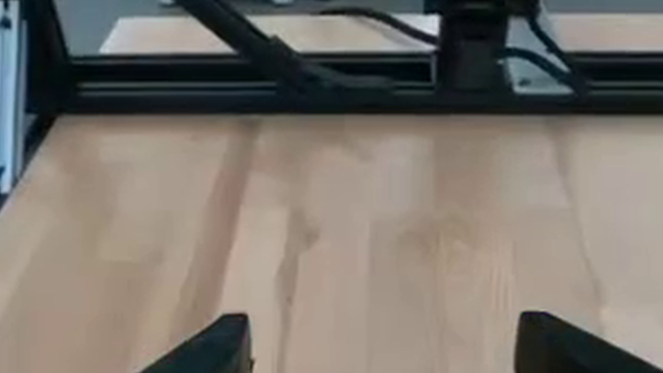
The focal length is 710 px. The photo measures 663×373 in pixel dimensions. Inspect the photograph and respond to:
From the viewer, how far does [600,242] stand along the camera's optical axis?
47.1 cm

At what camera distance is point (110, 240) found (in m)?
0.49

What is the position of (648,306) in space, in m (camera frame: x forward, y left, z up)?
(0.427, -0.189, -0.072)

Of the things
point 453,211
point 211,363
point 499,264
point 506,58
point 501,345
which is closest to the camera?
point 211,363

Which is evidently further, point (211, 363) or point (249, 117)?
point (249, 117)

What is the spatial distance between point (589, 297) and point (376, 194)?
0.16m

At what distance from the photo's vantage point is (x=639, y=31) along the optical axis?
26.68 inches

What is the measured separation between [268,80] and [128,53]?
141mm

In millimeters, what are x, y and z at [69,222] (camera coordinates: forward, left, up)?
(502, 187, -26)

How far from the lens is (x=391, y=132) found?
57.5cm

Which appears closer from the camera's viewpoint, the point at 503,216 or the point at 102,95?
the point at 503,216

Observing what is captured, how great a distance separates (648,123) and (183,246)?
14.75 inches

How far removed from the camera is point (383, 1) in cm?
258.5

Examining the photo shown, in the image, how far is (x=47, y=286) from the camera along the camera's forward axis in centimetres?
45.2

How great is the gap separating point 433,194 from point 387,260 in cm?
7.6

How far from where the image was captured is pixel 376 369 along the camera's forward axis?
1.298ft

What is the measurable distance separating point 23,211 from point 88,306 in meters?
0.12

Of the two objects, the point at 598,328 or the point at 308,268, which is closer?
the point at 598,328

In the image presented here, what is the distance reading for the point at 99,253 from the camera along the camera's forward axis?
0.47m

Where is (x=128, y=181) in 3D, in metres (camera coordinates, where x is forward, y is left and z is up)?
(0.536, 0.154, 0.004)

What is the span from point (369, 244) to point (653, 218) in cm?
19.3

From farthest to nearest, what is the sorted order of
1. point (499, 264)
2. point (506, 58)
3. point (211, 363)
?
point (506, 58) > point (499, 264) > point (211, 363)

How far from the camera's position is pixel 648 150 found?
545mm
